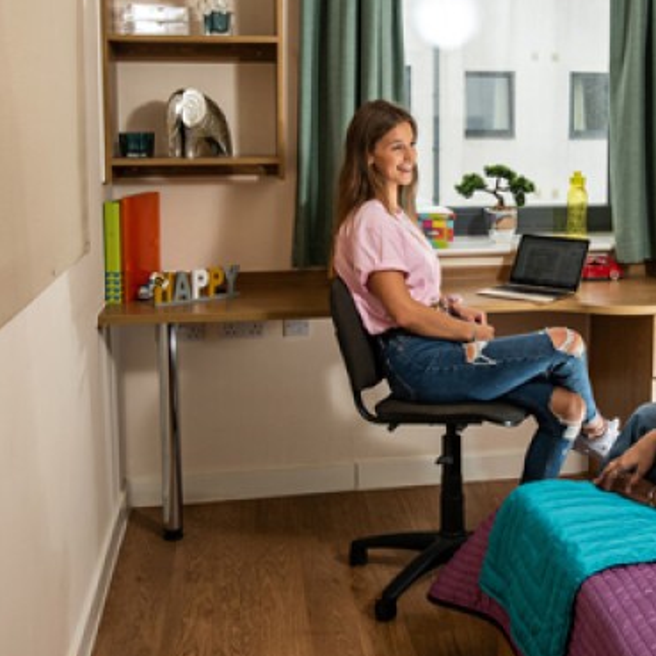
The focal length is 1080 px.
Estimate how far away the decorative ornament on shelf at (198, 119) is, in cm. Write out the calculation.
Edge pixels: (193, 88), (193, 158)
Physical size ≈ 22.9 cm
Size in pixels = 158 − 88 = 70 px
Depth = focal length × physical size / size in pixels = 1080 × 22.9 / 70 = 353.3 cm
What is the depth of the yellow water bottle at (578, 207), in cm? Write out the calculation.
Edge pixels: (577, 170), (575, 235)
Physical size ≈ 24.5 cm
Size in pixels = √((577 − 575)² + (235 − 170)²) = 65 px
Depth = focal length × physical size / size in pixels = 1080 × 24.5 / 65 = 407.1 cm
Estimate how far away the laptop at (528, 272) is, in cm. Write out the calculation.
Edge pixels: (479, 293), (589, 241)
Physical size ≈ 42.3 cm
Size in pixels = √((589 − 479)² + (293 − 241)²) = 122 px
Depth = focal length × physical size / size in pixels = 1080 × 42.3 / 122 = 374.5 cm
